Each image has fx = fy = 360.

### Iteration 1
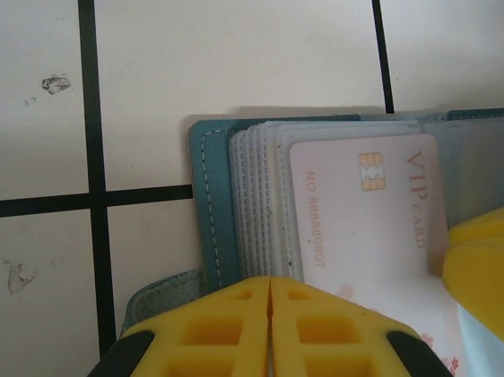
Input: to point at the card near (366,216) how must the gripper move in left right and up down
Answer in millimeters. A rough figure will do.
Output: Slide 28 mm to the right and 12 mm up.

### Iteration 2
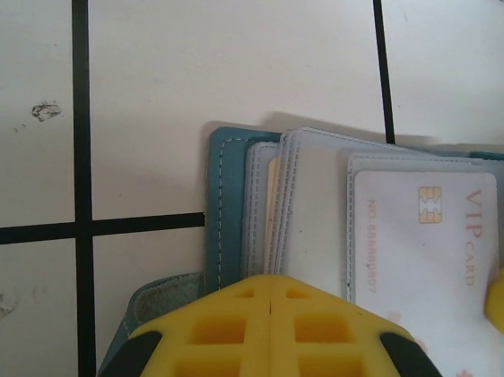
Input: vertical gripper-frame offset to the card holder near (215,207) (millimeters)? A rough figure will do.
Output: A correction of 18 mm up.

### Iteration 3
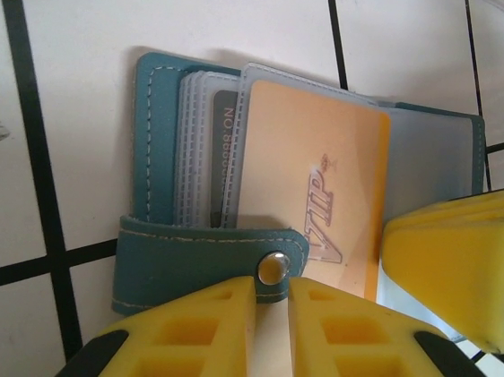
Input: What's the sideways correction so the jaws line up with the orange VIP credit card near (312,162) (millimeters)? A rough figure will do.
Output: About 12 mm to the right.
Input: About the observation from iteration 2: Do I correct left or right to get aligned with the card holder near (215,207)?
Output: Easy: left.
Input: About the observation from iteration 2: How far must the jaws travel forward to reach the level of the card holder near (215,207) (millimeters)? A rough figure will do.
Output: Approx. 14 mm.
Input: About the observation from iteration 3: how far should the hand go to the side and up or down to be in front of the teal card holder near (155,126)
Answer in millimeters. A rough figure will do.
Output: 29 mm to the left and 41 mm up, roughly.
